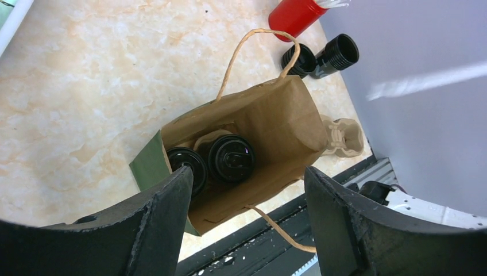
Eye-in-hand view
### Approach-axis distance from fingertips to the lid at pixel (183, 156), please. Report lengths in centimetres. Number only.
15.2

### How far to the left or right of where the gripper is pointing is the lid at pixel (183, 156) (centimetres)?
10.3 left

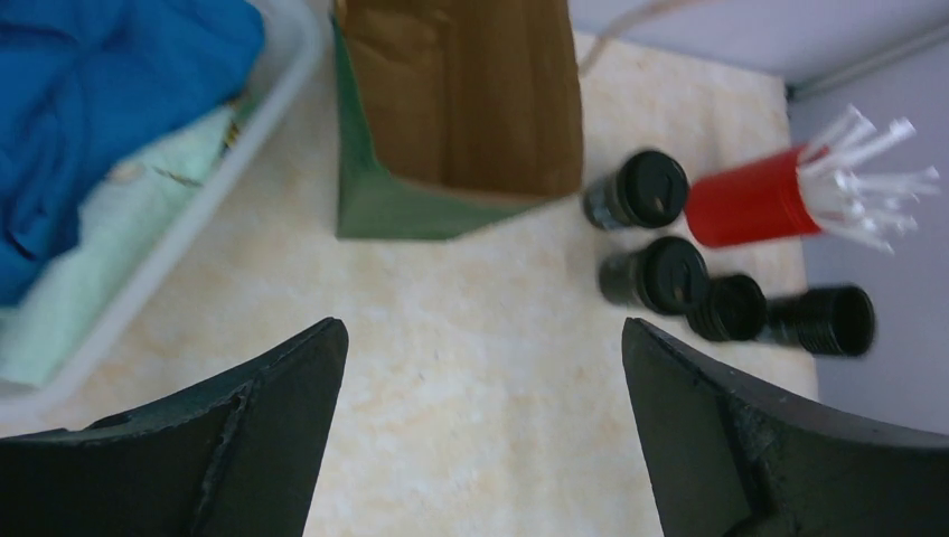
### Approach-axis distance from fingertips to the lid at pixel (654, 181), please. Report lengths in centimetres. Number only.
31.0

### How far to the left or right of where the gripper is pointing is the lid at pixel (654, 181) (centimetres)?
17.7 right

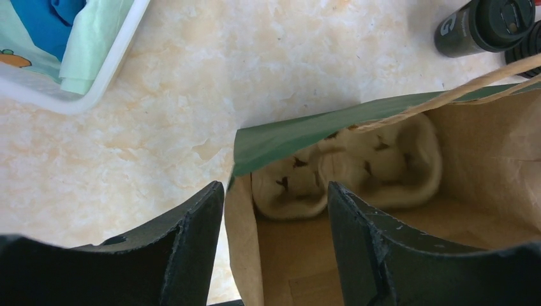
### Approach-axis distance from fingertips to the lid at pixel (506, 16), please. Report lengths in centimetres. Number only.
28.2

### How far to the left or right of where the gripper is pointing is the lid at pixel (506, 16) (centimetres)?
29.8 right

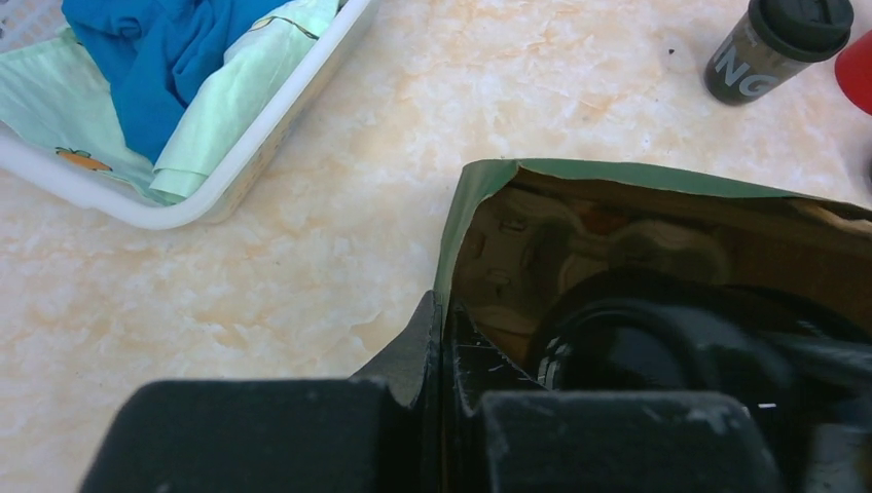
### Approach-axis distance from fingertips to the lid at pixel (803, 26), please. Report lengths in centimetres. Number only.
30.1

### How far to the left or right of where the gripper is pointing is the lid at pixel (803, 26) (centimetres)?
30.4 right

